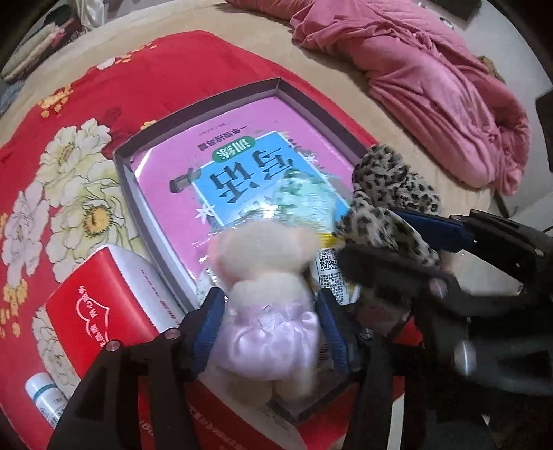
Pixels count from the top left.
Work out how far pixel column 364, row 98 is from the camera's viewpoint. No need to be exact.
Roughly 306mm
Taking 180mm as the threshold, is pixel column 222, row 404 beyond it from the camera? Return a boolean.
False
I'd like the distance from the camera to pixel column 430, row 119. No need to be exact.
Roughly 242mm
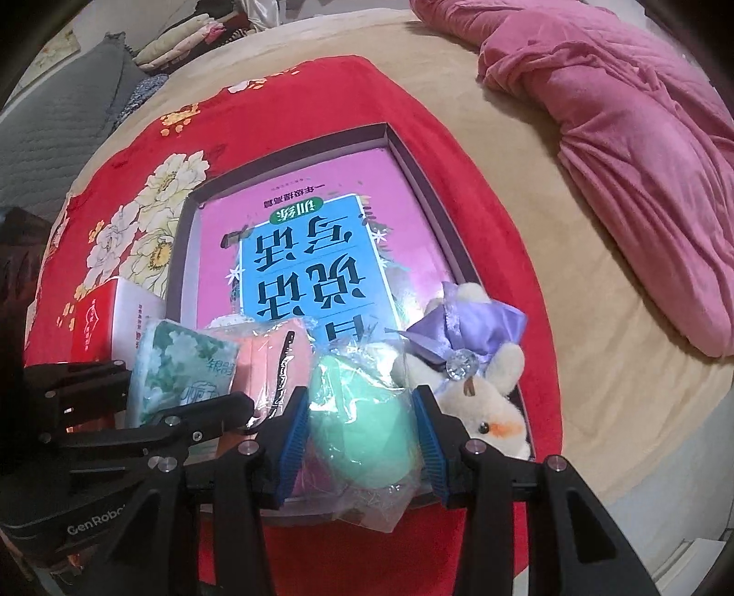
Work out how far pixel column 308, row 169 is from the camera's viewpoint. No need to be exact.
Roughly 251mm
Taking 81mm as the threshold, is pixel column 555, row 252 beyond it from the camera? Return a boolean.
True
I'd like the distance from the camera to pixel column 164, row 210. No need to be exact.
Roughly 283mm
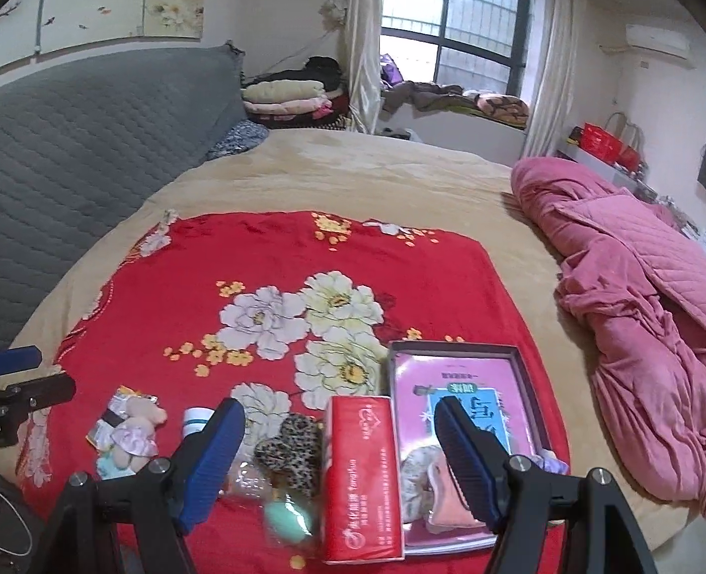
Work out how far pixel column 222, row 170 is from the camera's viewpoint. No need to be exact.
Roughly 1071mm
Taking 1300mm as the threshold, is pixel column 340, row 242 beyond it from the camera? Return a boolean.
False
I'd like the distance from the camera to pixel column 420, row 375. No need to be exact.
Roughly 442mm
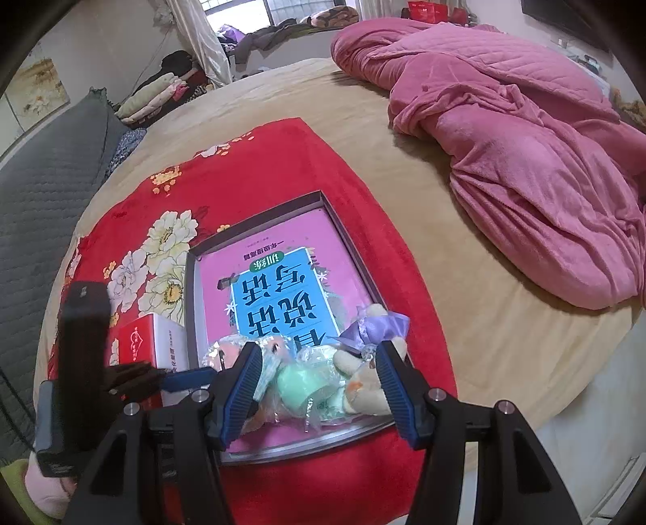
Work out how far pixel column 202, row 153 is from the camera's viewpoint. No need to be exact.
Roughly 543mm
Taking 2600mm as the threshold, is pixel column 172, row 100 beyond it from the camera? Return a boolean.
False
I'd like the distance from the camera to pixel column 148, row 316. No need to be exact.
Roughly 230mm
